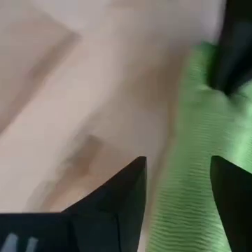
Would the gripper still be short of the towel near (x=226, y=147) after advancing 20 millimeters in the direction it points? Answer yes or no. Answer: Yes
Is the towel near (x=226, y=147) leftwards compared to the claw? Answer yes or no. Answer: No
